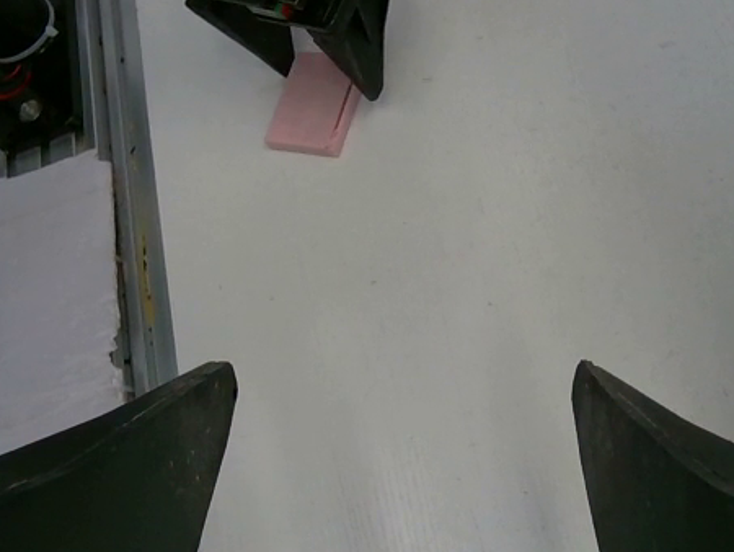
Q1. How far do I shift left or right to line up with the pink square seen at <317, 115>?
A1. left by 2.8 in

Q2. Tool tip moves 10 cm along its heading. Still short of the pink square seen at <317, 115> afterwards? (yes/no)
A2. yes

